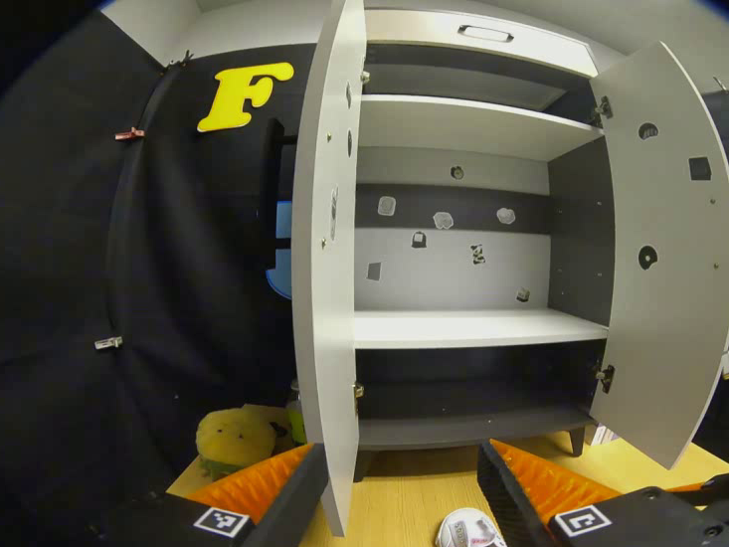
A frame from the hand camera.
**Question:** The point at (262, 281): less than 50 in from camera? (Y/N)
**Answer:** Y

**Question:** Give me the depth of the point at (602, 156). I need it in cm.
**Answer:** ~45.4 cm

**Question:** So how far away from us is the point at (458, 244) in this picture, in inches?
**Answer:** ~28.2 in

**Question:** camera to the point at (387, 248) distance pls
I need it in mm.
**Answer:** ~728 mm

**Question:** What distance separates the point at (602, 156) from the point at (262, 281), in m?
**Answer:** ~0.887 m

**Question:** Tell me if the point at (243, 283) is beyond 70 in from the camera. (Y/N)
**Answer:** N

